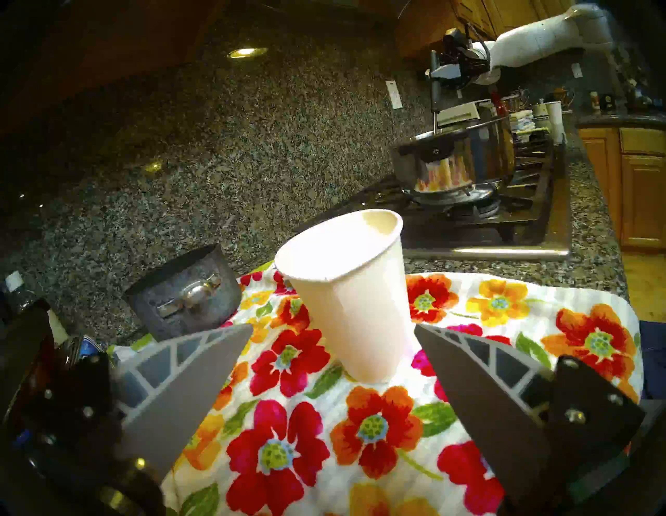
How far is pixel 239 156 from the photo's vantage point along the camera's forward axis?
1.830 feet

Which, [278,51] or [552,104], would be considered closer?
[278,51]

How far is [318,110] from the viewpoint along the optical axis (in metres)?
0.698

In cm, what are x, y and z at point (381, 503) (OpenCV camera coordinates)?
(2.5, 12.3, 10.6)

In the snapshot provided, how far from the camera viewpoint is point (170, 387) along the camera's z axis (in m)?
0.066

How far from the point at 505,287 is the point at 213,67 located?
67.9 centimetres

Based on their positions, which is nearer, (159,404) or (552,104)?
(159,404)

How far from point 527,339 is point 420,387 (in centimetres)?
8.3

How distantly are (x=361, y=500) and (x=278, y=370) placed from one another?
13.1cm

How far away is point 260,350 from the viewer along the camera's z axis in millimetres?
261

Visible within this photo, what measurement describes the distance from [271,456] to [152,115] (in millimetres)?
584

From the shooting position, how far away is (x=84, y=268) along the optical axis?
371 mm

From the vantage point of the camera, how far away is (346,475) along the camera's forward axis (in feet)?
0.416

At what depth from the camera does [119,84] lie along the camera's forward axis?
37.4cm

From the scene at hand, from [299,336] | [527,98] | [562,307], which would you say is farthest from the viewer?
[527,98]

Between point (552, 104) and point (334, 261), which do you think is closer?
point (334, 261)

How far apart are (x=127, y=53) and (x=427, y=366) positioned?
0.611m

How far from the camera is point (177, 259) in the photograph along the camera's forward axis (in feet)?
1.355

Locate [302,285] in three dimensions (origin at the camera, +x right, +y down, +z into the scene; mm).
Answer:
(-16, 14, 137)

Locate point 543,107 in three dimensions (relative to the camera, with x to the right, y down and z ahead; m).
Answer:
(1.109, -0.795, 1.078)

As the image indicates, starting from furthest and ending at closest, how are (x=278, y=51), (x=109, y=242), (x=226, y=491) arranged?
(x=278, y=51), (x=109, y=242), (x=226, y=491)

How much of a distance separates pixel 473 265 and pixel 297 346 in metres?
0.209

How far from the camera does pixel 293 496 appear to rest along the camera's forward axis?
12.2cm
